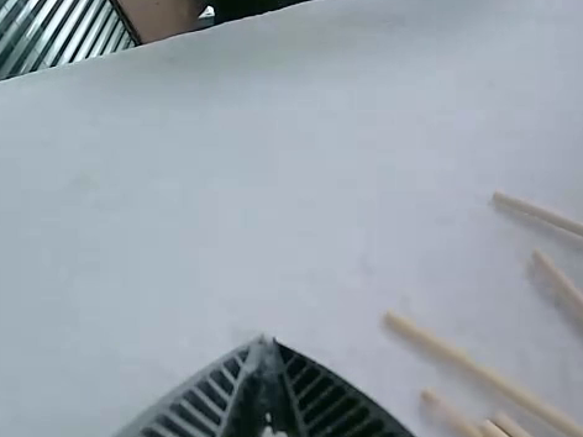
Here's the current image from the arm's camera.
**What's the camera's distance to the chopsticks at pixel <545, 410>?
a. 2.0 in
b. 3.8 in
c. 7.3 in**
c

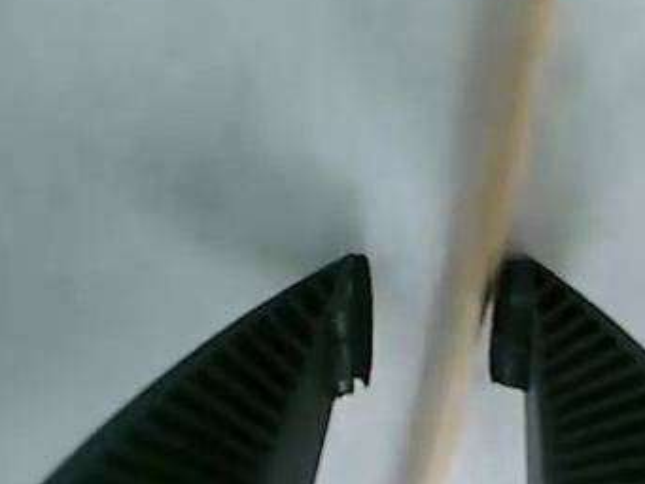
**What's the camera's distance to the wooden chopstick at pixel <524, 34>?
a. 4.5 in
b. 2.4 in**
a

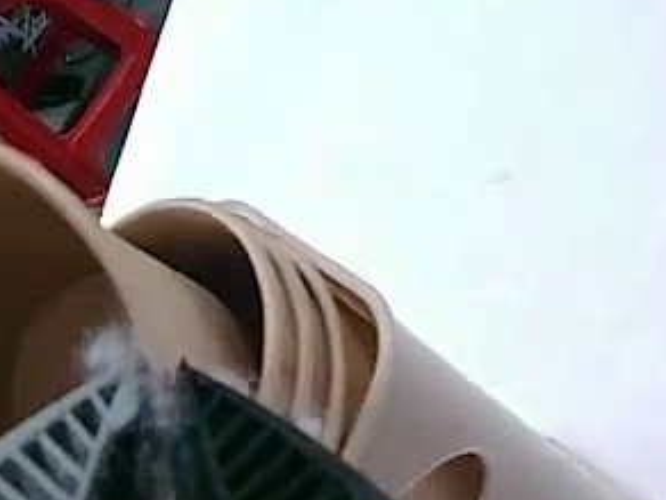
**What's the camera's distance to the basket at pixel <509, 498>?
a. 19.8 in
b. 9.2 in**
b

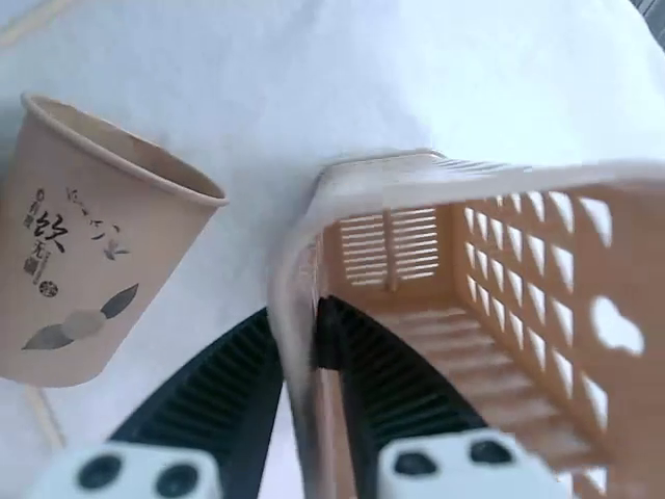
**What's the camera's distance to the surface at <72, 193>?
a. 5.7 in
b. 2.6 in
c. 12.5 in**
a

